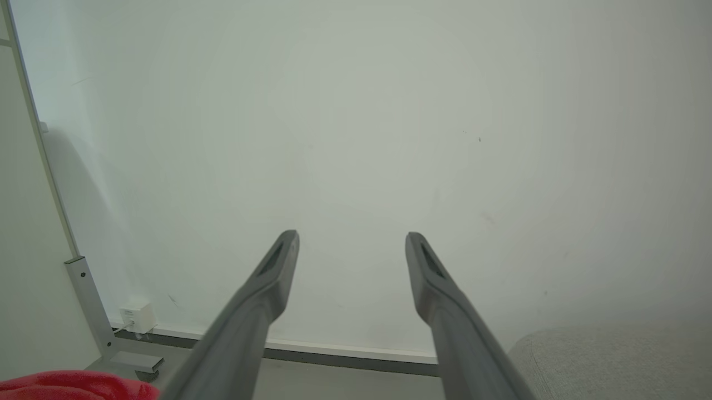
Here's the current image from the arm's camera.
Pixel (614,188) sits 20 inches from the camera.
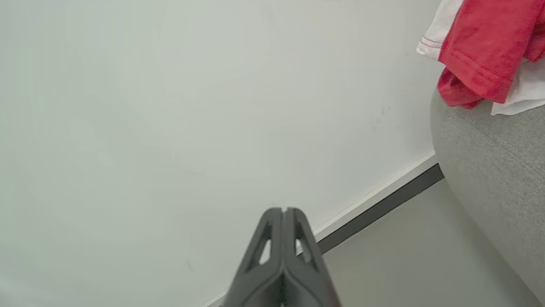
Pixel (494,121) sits 11 inches from the camera.
